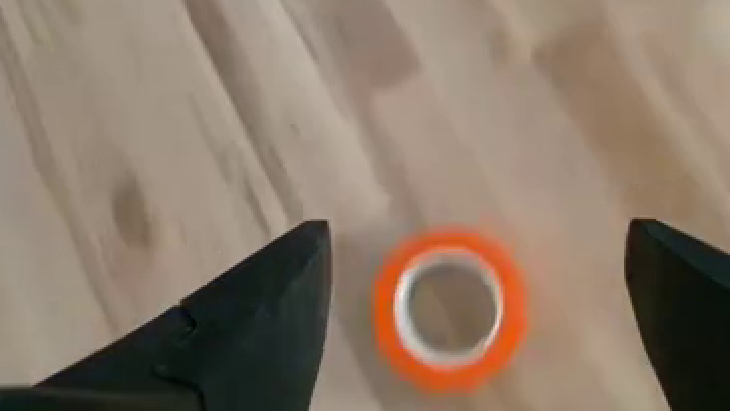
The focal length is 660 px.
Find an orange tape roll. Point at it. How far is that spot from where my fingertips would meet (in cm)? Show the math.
Where the fingertips would meet: at (491, 247), depth ≈ 10.9 cm
Orange tape roll: at (448, 371), depth ≈ 24.7 cm
Ahead = object depth − fingertip depth = 24.7 − 10.9 = 13.8 cm
Right of the fingertips ≈ -0.3 cm
Down from the fingertips ≈ 7.1 cm
Distance = √(ahead² + right² + down²) = √(13.8² + (-0.3)² + 7.1²) = 15.5 cm
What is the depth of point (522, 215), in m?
0.28
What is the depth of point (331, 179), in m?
0.30
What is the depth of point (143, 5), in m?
0.33
